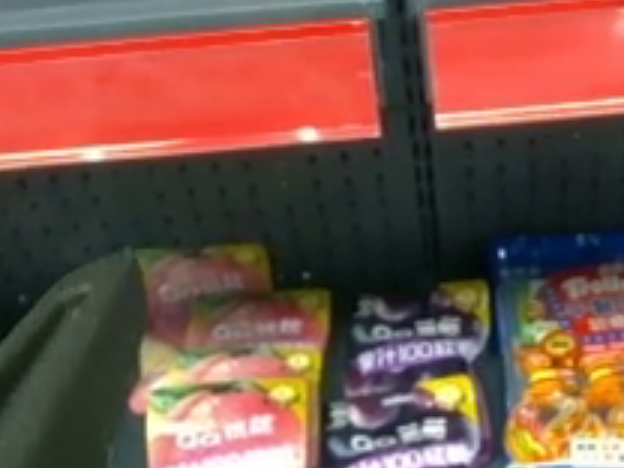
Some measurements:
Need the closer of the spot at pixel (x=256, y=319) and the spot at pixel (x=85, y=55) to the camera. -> The spot at pixel (x=85, y=55).
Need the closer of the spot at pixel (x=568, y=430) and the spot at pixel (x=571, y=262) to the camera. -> The spot at pixel (x=568, y=430).
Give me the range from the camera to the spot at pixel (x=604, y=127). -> Approx. 0.774 metres.
